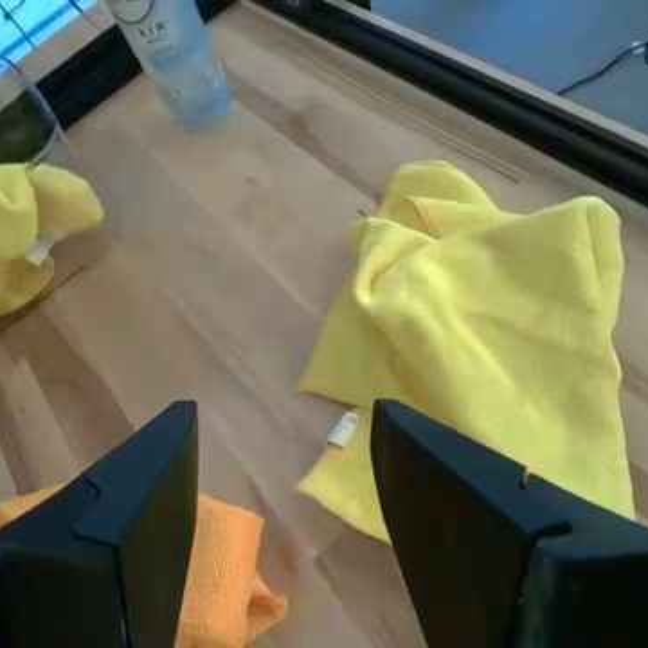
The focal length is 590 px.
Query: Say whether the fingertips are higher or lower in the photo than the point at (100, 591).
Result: Higher
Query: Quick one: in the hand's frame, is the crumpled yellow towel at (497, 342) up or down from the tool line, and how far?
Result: Down: 5.7 centimeters
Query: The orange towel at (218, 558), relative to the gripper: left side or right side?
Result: Left
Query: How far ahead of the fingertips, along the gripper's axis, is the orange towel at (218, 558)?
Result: 11.7 centimeters
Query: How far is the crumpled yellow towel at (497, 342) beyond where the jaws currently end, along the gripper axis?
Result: 17.9 centimeters
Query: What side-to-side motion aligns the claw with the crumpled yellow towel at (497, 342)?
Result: Right: 12.1 centimeters
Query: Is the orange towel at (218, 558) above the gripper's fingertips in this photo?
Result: No
